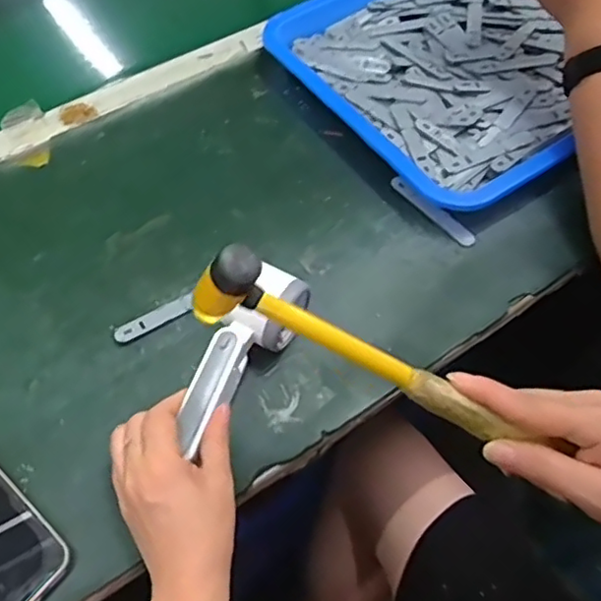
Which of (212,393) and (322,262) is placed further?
(322,262)

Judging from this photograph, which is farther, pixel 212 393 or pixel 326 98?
pixel 326 98

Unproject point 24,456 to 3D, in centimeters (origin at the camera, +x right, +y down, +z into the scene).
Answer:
(-20.4, 11.5, 45.3)

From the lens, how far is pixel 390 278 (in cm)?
53.4

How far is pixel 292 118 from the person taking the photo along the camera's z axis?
63.9cm

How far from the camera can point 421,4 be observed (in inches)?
27.68

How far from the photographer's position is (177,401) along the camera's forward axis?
1.397 feet

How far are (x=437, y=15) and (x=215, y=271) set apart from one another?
0.53m

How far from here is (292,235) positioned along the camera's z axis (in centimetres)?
55.5

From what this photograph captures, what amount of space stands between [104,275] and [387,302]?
246 mm

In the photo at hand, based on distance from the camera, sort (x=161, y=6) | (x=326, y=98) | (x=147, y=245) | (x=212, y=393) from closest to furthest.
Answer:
(x=212, y=393), (x=147, y=245), (x=326, y=98), (x=161, y=6)

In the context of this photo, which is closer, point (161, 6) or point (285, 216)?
point (285, 216)

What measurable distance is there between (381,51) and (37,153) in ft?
1.24

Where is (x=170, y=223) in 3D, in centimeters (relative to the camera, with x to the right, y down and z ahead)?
(-12.0, -7.1, 56.0)

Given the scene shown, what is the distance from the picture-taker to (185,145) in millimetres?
606

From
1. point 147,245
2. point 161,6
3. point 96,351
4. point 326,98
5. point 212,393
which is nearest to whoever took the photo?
point 212,393

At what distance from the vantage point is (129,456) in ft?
1.30

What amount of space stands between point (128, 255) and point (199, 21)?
5.344ft

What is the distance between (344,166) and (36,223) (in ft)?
0.99

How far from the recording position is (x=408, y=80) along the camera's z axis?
639mm

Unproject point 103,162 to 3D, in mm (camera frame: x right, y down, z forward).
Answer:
(-197, -138, 601)

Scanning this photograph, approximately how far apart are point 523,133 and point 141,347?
1.345ft

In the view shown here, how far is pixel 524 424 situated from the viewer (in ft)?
1.15
